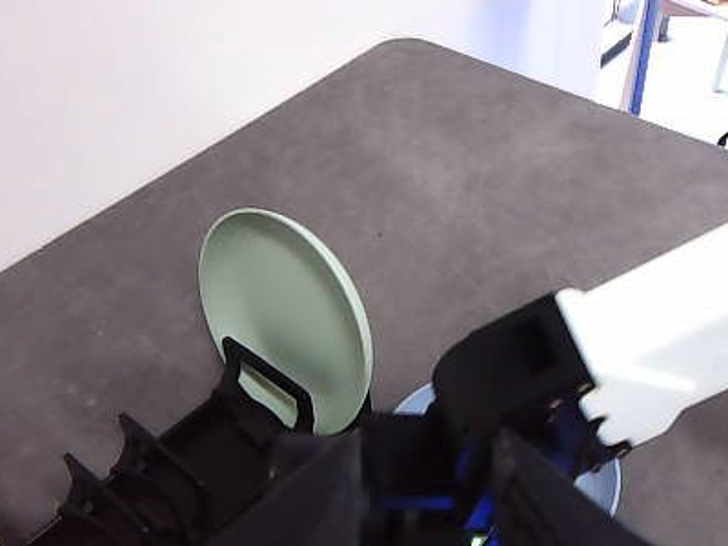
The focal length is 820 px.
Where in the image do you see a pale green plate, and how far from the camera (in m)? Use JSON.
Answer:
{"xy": [286, 312], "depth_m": 0.703}

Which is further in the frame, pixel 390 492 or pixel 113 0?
pixel 113 0

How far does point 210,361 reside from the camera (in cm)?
79.5

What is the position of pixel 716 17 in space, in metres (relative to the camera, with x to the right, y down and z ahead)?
(0.819, -0.596, 1.890)

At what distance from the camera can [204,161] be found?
3.396 feet

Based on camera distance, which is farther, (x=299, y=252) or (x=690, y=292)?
(x=299, y=252)

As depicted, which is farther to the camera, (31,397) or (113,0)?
(113,0)

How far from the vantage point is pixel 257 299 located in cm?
71.9

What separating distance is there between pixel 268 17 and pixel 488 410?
2.624 feet

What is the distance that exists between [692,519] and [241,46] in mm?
738

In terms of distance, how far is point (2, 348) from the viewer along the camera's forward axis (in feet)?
2.715

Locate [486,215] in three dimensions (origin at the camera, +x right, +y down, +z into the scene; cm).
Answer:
(13.8, -6.4, 91.8)

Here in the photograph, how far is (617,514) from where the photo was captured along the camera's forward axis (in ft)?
2.100

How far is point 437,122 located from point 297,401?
508 mm

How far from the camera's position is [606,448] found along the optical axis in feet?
1.262

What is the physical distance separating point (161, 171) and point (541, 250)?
46.8 cm

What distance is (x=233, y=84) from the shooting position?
104.7 centimetres

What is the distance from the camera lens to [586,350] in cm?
35.0

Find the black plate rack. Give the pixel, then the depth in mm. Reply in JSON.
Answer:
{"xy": [141, 490], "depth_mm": 670}
